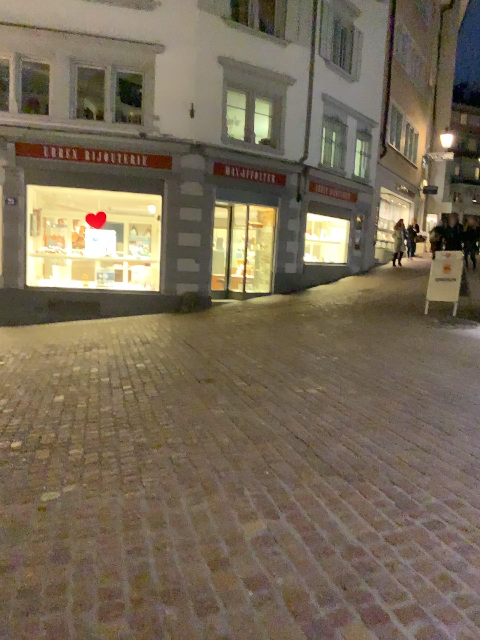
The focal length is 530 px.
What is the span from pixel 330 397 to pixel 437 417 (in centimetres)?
94

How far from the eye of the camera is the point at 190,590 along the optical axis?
200cm

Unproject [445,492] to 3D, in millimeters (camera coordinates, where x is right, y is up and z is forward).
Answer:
(1028, -896, 2645)

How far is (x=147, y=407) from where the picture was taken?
4.53 metres

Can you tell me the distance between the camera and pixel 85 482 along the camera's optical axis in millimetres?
3031

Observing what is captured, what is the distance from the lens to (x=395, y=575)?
6.56 feet

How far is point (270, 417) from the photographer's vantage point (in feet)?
13.2

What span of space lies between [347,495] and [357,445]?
28.0 inches

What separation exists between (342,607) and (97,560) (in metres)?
1.03

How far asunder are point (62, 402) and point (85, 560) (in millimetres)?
2796

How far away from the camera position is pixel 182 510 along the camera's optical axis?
262 cm

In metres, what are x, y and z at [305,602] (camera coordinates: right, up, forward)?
(0.24, -1.03, 1.89)

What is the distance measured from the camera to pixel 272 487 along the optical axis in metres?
2.81

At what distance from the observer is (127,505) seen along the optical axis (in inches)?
107

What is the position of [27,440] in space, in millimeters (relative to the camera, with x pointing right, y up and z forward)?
(-1545, -928, 3871)

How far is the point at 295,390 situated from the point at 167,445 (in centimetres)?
157

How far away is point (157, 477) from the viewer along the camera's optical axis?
303 cm
